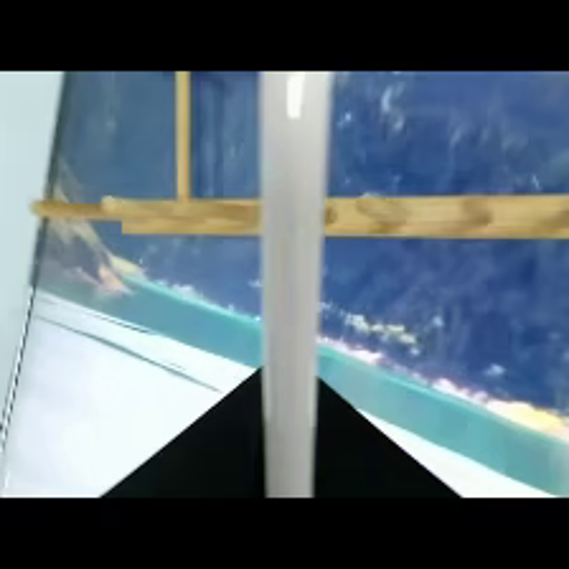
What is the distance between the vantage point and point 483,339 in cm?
31.4

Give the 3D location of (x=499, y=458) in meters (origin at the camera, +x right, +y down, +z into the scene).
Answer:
(0.120, 0.085, 0.314)

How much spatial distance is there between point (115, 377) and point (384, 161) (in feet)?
0.719

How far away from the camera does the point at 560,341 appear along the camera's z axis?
11.83 inches

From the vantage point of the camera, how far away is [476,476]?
1.049ft

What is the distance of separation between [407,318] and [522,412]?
0.074 metres

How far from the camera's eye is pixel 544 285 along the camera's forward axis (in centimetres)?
30.2

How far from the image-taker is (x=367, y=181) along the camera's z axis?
328 mm

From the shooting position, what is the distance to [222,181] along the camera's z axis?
360 mm

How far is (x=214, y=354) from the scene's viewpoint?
376 millimetres

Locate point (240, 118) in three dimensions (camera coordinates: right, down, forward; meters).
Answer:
(-0.015, -0.102, 0.354)

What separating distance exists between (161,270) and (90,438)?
125 mm

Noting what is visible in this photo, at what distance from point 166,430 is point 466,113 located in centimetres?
25.8

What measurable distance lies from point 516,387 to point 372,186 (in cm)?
12.8

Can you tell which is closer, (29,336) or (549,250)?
(549,250)

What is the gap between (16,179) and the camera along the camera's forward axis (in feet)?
1.393

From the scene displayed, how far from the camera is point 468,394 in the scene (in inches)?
12.53

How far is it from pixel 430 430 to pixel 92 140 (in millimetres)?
275

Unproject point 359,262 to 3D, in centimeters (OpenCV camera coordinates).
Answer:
(5.1, -1.7, 33.5)
